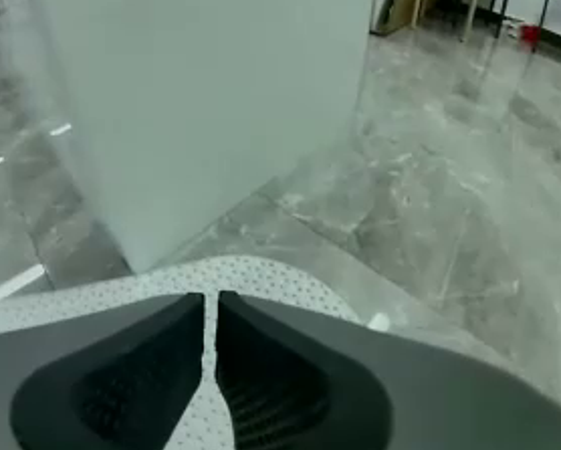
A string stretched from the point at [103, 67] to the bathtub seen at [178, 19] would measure 102 mm.
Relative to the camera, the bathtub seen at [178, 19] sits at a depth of 267 mm.
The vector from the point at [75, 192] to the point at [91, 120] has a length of 402 mm.
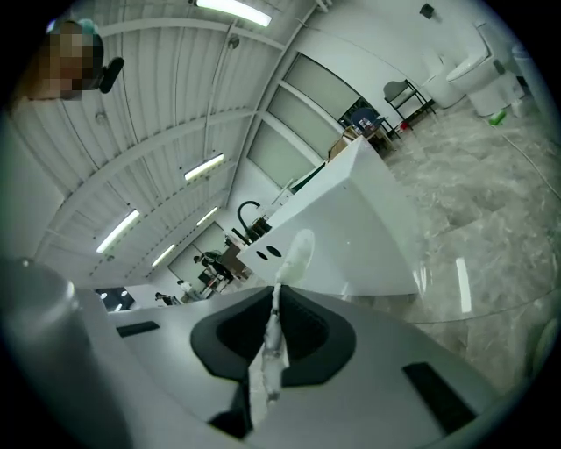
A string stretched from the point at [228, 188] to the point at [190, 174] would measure 3132 mm.
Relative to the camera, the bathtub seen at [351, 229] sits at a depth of 376 mm.
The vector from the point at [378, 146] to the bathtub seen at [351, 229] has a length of 2746 mm.
